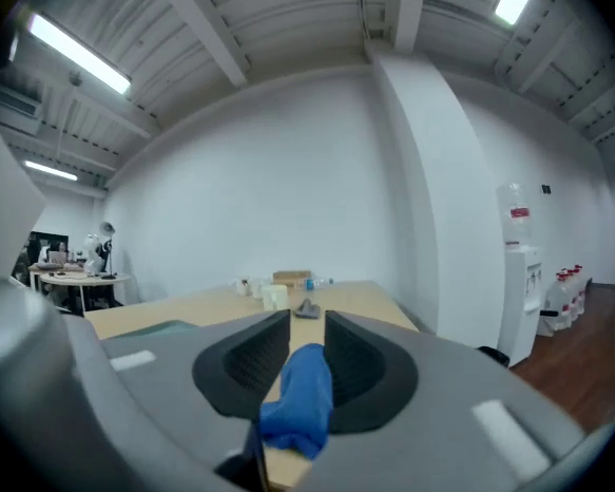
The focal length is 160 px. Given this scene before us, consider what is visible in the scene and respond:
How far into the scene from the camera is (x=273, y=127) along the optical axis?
3.674ft

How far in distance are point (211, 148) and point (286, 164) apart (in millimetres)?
917

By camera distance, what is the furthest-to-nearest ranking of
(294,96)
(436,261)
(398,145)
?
(294,96), (398,145), (436,261)

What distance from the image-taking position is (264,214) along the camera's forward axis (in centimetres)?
116.0

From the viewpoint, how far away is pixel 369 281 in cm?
93.2

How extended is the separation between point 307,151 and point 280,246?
2.409 ft

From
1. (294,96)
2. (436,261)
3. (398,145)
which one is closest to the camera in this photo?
(436,261)

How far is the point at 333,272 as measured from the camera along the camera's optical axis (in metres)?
1.037

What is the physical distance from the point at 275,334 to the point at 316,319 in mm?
413

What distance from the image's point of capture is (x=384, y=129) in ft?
2.986

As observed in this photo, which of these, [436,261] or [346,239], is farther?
[346,239]

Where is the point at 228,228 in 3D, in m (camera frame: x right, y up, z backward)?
(-0.665, 0.139, -1.251)

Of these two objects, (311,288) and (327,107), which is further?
(327,107)

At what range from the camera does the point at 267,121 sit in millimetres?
1133

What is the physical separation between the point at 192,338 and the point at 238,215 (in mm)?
1302

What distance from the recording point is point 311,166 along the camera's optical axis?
105.6cm

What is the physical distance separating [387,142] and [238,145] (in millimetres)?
1245

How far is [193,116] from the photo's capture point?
54.18 inches

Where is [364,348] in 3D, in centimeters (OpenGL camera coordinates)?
(2.7, -5.0, -6.8)

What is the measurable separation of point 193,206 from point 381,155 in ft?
5.638

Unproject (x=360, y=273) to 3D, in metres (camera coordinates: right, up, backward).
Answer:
(0.338, -0.183, -0.990)

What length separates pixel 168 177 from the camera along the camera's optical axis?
1.505m

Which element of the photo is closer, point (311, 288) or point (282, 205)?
point (311, 288)
